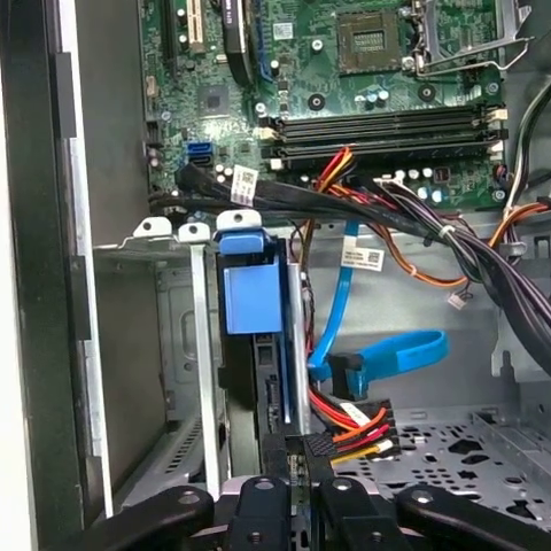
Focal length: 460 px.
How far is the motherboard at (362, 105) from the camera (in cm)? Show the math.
Actual span ≈ 24.1 cm
Opposite edges: (145, 105), (502, 105)
Span in pixels = 502 - 145 = 357 px
Depth = focal length * actual span / span in pixels = 460 * 24.1 / 357 = 31.1 cm
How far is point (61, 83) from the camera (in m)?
0.168
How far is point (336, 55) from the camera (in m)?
0.311
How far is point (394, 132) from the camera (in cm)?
30.1
